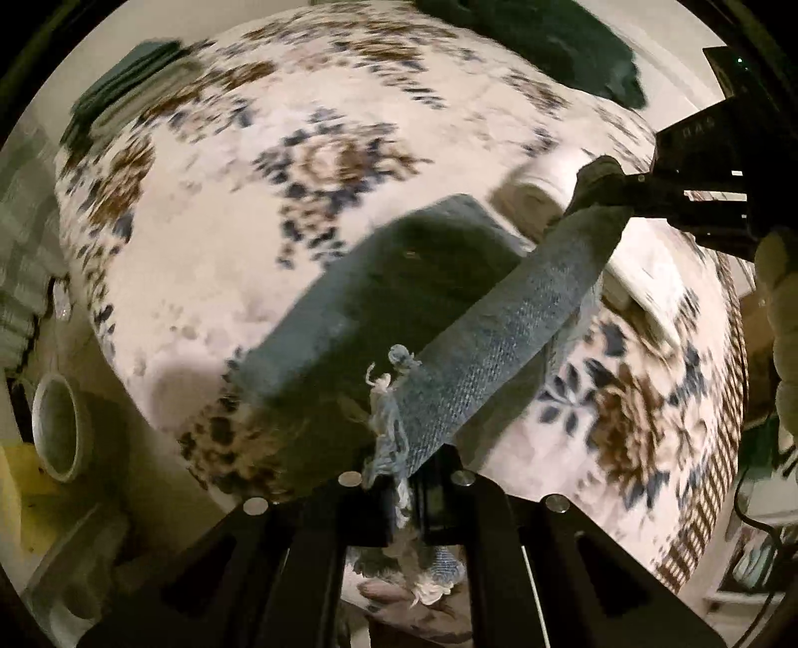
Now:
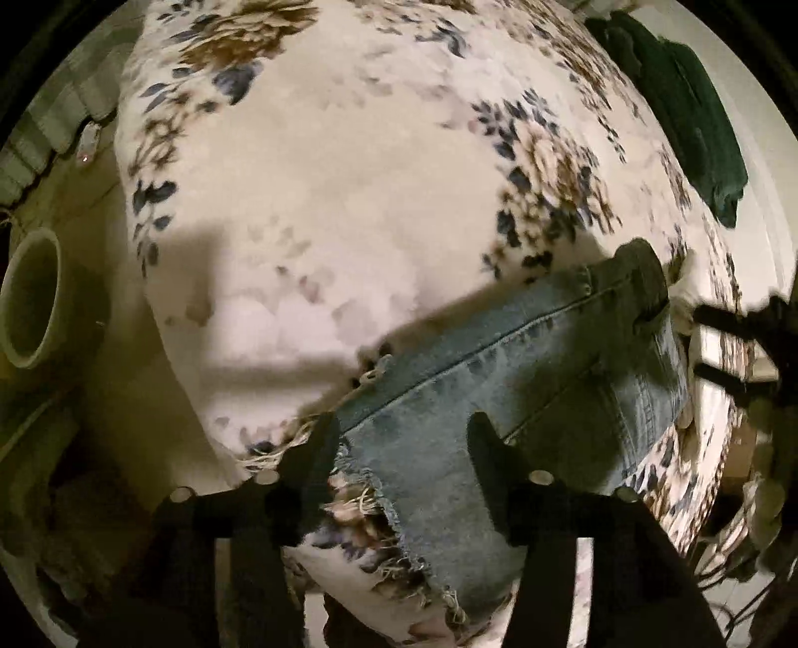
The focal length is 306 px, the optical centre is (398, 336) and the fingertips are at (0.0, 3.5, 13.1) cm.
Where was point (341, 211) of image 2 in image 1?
[193, 279]
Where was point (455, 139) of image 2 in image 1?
[244, 194]
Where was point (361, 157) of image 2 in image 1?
[194, 241]
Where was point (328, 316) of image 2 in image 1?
[202, 344]
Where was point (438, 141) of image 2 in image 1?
[234, 202]
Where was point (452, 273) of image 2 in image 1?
[262, 281]
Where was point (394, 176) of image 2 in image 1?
[213, 242]
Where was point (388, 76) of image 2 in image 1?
[198, 176]
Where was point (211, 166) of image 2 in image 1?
[125, 286]
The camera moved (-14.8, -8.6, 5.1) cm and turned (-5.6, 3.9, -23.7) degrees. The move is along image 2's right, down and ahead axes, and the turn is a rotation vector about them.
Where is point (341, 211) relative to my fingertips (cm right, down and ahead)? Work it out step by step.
Match in image 1: (193, 279)
Lens distortion: too large to triangulate
Estimated depth ≈ 18.7 cm
Right of the camera ≈ -3.8 cm
Down from the camera ≈ -8.2 cm
From the fingertips = (right, down, depth) - fingertips = (-3.8, -8.2, 18.7) - (0.0, 3.5, 13.1) = (-3.8, -11.7, 5.6) cm
Between the fingers? no
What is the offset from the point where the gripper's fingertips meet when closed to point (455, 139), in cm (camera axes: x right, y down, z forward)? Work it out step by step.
Match in image 1: (244, 194)
Lens distortion: too large to triangulate
Estimated depth ≈ 19.9 cm
Right of the camera ≈ 4.5 cm
Down from the camera ≈ -15.3 cm
From the fingertips = (right, down, depth) - fingertips = (4.5, -15.3, 19.9) - (0.0, 3.5, 13.1) = (4.5, -18.8, 6.8) cm
Between the fingers? no
